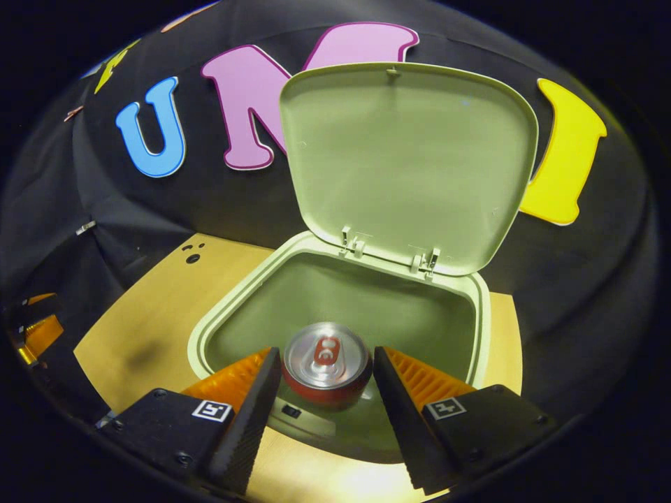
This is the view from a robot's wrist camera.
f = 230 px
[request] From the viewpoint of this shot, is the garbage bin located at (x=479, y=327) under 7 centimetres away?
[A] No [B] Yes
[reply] [A]
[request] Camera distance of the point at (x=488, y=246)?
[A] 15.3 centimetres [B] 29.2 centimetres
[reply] [A]
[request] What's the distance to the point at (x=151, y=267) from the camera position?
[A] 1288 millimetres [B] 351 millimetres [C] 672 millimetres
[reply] [C]
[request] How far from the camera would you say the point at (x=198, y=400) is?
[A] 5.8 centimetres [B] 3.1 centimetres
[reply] [A]
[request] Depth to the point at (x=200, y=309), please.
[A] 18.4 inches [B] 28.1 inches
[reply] [A]
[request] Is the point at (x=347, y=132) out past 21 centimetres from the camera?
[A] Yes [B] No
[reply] [B]
